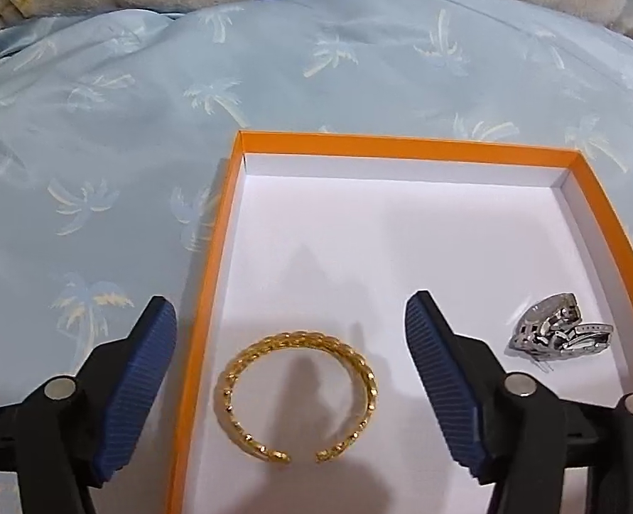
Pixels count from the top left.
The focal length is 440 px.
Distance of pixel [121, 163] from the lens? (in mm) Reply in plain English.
Pixel [121, 163] is at a depth of 242 mm.
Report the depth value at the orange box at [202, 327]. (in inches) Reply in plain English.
Measured from the camera, the orange box at [202, 327] is 6.5 in away.
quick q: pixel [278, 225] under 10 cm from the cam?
No
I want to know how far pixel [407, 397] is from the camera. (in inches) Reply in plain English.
The range from the camera to pixel [407, 397] is 6.9 in.
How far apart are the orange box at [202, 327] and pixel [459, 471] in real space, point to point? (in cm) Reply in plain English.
Measured point to point, the orange box at [202, 327] and pixel [459, 471] are 11.8 cm apart.
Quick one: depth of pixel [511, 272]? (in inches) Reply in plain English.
The distance from the camera to pixel [511, 272] is 8.4 in.
